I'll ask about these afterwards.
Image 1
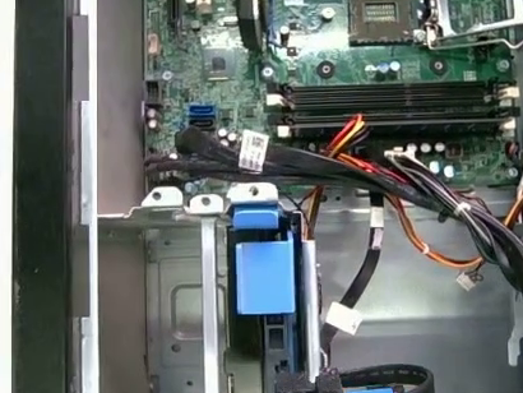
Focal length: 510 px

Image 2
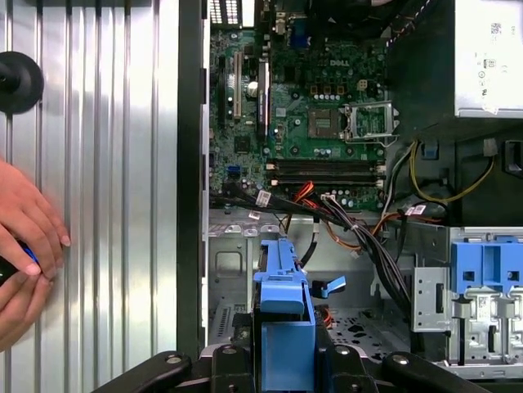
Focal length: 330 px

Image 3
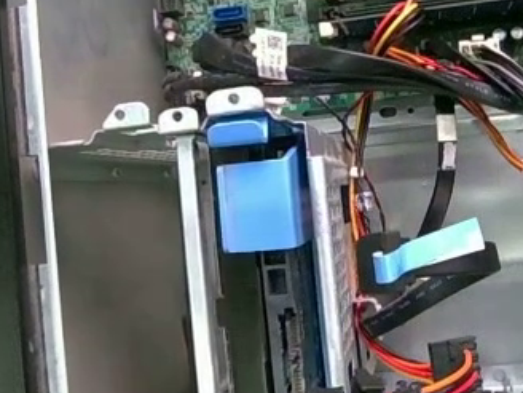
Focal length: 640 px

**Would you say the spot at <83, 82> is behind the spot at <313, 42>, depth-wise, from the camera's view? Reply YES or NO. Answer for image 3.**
NO.

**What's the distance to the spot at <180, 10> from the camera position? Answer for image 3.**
33.3 centimeters.

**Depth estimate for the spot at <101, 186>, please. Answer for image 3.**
27.2 centimeters.

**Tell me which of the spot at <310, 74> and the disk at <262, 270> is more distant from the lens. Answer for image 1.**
The spot at <310, 74>.

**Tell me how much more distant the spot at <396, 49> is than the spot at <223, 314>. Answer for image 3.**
8.9 centimeters.

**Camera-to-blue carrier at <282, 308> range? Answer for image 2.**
12.3 centimeters.

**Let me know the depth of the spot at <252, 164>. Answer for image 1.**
26.1 centimeters.

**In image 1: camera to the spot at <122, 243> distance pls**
29.1 centimeters.

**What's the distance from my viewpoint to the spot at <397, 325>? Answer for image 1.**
33.4 centimeters.

